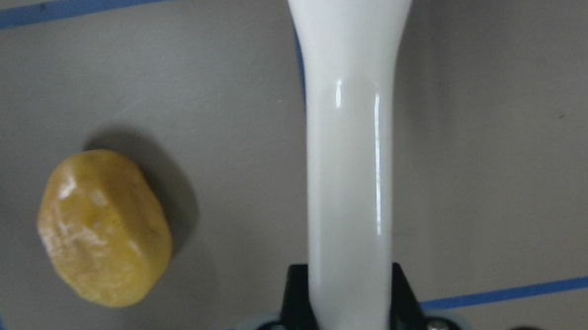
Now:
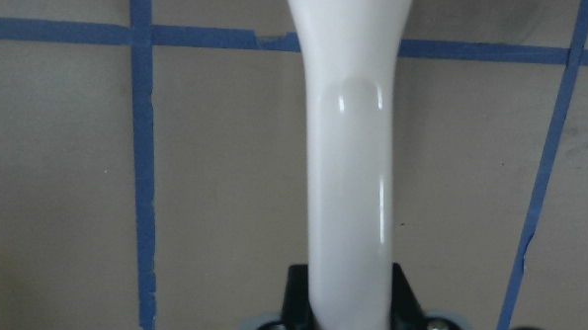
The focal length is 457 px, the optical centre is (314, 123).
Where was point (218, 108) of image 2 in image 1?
hidden
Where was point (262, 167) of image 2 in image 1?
hidden
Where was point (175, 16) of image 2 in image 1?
out of view
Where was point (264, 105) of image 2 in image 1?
hidden
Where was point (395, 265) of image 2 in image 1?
on the gripper
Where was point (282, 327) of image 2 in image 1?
on the gripper
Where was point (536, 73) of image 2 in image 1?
out of view
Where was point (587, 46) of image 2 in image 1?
out of view
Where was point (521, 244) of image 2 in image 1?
out of view
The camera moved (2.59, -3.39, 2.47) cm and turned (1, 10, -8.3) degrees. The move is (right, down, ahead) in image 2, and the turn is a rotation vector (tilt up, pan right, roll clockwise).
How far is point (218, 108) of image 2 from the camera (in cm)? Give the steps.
In image 1: hidden, so can't triangulate
Estimated depth ≈ 24.1 cm
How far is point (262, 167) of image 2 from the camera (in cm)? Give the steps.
In image 1: hidden, so can't triangulate
Estimated depth ≈ 25.7 cm
